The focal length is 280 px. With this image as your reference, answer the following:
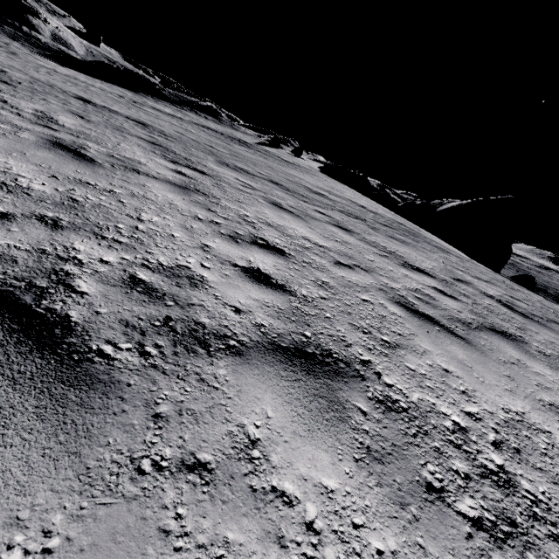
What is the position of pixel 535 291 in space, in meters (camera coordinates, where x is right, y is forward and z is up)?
(42.42, 46.25, -1.95)

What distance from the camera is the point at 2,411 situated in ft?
3.55

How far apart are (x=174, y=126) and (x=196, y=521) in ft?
58.6

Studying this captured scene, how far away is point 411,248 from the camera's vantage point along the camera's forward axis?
862cm

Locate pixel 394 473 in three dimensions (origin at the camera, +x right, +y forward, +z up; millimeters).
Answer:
(617, 1501, -1044)

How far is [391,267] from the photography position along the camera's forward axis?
561 cm

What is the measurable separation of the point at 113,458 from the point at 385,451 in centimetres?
139

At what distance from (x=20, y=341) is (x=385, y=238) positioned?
8.47 metres

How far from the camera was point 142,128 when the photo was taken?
9672mm

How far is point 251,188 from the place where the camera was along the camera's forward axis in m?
7.53

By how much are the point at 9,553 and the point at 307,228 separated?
18.3ft

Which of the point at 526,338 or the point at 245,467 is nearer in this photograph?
the point at 245,467

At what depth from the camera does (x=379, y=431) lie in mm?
1726

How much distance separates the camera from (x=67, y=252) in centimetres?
210

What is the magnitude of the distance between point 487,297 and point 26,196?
27.0ft

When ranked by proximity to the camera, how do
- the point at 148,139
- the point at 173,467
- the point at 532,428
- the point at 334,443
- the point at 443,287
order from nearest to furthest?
the point at 173,467, the point at 334,443, the point at 532,428, the point at 443,287, the point at 148,139

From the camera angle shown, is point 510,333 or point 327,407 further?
point 510,333

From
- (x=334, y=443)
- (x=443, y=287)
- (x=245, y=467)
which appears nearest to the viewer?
(x=245, y=467)

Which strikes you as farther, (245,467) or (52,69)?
(52,69)

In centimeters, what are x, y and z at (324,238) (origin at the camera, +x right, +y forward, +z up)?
(91, 563, 82)

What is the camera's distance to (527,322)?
18.7ft

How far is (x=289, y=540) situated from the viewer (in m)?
1.07

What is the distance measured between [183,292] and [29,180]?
2.27 m
